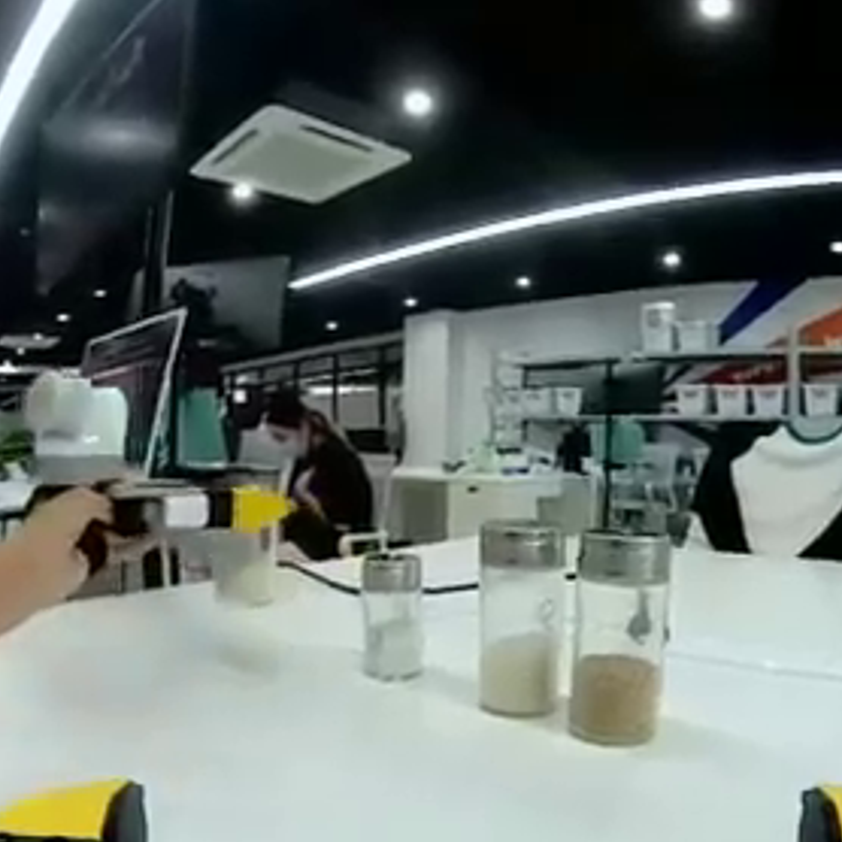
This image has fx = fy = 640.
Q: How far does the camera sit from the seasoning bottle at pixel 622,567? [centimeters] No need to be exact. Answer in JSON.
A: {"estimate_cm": 34}
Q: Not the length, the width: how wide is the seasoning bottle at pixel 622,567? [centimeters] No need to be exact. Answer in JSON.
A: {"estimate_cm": 5}
